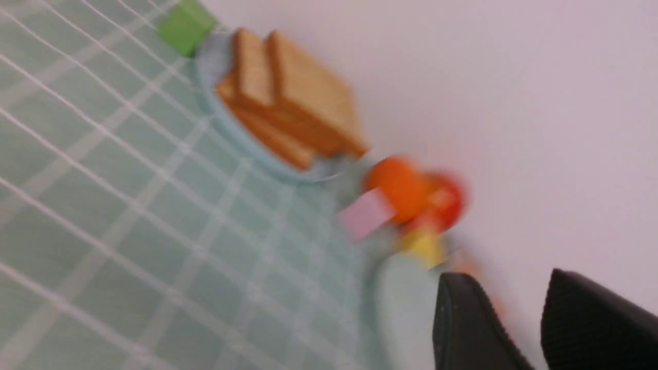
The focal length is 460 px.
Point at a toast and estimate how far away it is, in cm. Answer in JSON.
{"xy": [295, 153], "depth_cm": 43.6}
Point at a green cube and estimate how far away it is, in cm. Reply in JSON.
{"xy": [188, 23], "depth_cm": 42.1}
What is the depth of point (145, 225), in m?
0.279
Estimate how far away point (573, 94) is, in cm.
54.5
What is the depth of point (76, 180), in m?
0.266
